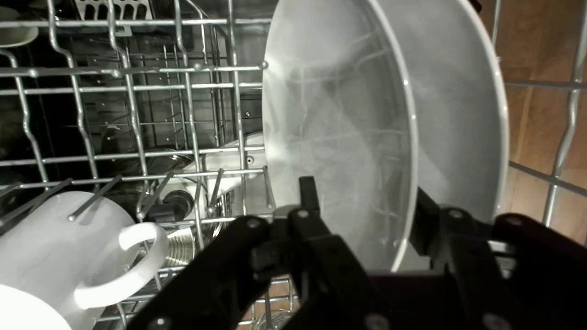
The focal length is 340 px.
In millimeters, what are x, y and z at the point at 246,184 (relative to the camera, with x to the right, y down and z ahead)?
(-48, 18, 334)

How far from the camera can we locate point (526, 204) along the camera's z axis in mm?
1034

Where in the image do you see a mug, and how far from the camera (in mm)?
(69,243), 213 mm

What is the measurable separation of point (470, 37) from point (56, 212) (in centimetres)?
26.9

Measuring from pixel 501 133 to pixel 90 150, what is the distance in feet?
0.97

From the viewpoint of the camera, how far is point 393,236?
0.483 feet

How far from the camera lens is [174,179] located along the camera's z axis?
321 mm

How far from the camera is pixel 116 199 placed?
281mm

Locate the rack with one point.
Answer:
(115, 73)

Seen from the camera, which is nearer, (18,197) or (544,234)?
(544,234)

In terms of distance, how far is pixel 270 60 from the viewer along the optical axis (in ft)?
0.85

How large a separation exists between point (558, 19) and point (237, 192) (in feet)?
3.45

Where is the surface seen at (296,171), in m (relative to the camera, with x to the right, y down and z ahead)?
(0.000, 0.004, 0.265)

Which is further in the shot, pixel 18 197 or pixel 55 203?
pixel 18 197

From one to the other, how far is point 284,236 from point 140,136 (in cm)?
21.9

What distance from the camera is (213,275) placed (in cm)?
9.3

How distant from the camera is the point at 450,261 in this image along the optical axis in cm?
9.2

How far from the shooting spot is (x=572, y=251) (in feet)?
0.34

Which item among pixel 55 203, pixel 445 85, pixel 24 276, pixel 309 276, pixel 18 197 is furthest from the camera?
pixel 18 197
